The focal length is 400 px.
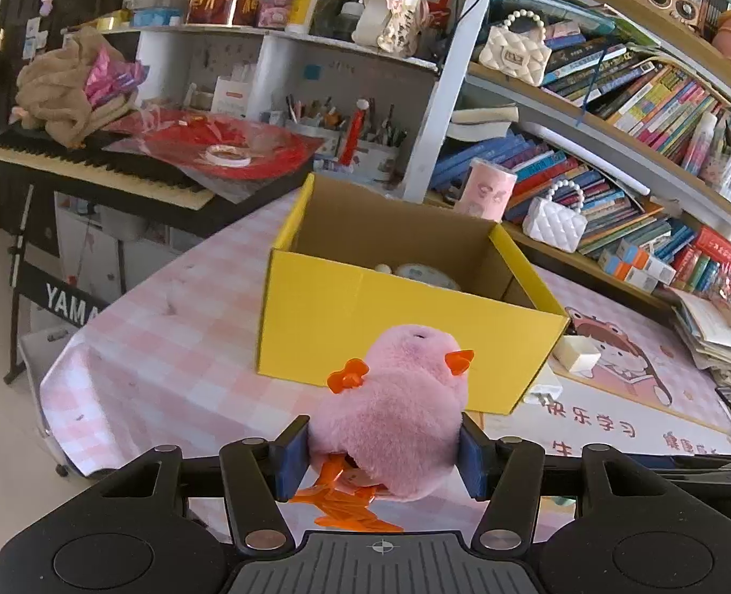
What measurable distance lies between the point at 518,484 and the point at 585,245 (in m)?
0.864

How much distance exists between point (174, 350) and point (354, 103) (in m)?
0.869

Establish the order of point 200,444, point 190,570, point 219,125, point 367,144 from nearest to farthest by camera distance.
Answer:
point 190,570, point 200,444, point 219,125, point 367,144

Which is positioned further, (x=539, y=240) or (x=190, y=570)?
(x=539, y=240)

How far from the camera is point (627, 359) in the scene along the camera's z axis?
537mm

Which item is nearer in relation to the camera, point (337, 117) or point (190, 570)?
point (190, 570)

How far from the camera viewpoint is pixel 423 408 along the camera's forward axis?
12.3 centimetres

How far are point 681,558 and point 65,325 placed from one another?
133.5 cm

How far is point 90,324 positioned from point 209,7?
76.7cm

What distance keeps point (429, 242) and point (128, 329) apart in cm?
35.7

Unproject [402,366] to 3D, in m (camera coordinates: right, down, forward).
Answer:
(0.013, 0.024, 0.138)

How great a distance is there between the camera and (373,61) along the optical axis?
93.1 cm

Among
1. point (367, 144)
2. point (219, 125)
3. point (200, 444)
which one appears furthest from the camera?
point (367, 144)

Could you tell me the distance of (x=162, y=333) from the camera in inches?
13.24

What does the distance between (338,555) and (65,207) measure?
4.921 ft

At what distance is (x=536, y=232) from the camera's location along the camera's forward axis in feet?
2.456

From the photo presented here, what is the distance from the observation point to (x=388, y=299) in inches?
11.48

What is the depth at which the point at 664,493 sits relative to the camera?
59 mm

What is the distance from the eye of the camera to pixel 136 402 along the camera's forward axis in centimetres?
30.4

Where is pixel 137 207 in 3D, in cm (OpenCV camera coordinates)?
(-37.4, -15.1, 57.0)

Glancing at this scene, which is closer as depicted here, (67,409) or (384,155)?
(67,409)

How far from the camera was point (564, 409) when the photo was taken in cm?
38.9

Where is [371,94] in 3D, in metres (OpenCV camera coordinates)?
(0.011, -0.533, 0.957)
